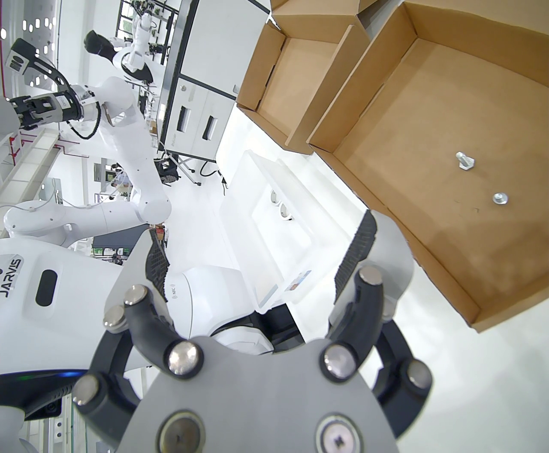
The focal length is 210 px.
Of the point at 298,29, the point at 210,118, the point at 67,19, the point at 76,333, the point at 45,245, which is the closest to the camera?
the point at 76,333

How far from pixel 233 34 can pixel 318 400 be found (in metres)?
1.100

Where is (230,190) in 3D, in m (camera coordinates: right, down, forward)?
(-0.087, -0.073, 0.514)

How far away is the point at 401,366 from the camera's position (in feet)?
0.208

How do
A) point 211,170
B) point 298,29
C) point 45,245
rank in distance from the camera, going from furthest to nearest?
1. point 211,170
2. point 298,29
3. point 45,245

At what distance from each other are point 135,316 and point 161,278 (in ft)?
0.087

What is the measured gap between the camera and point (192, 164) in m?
2.921

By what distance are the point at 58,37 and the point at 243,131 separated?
6597mm

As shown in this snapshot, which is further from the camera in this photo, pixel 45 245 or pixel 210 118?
pixel 210 118

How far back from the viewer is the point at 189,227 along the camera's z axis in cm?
312.1

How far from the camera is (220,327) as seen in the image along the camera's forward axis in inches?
20.16

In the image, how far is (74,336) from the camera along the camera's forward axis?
0.320 metres

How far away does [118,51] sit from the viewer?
5.498ft

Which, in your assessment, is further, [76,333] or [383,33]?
[76,333]

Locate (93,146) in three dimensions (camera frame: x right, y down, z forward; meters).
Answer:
(-4.357, -1.866, 5.086)

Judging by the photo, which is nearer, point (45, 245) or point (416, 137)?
point (416, 137)

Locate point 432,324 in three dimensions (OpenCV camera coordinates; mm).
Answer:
(210, 131, 240)

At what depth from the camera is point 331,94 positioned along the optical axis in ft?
1.140

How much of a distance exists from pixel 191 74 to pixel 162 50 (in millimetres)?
2254

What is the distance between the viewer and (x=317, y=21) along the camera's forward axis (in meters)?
0.368

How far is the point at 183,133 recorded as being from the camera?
975 millimetres

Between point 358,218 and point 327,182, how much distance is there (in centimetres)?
9.9

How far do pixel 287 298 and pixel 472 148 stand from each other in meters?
0.351
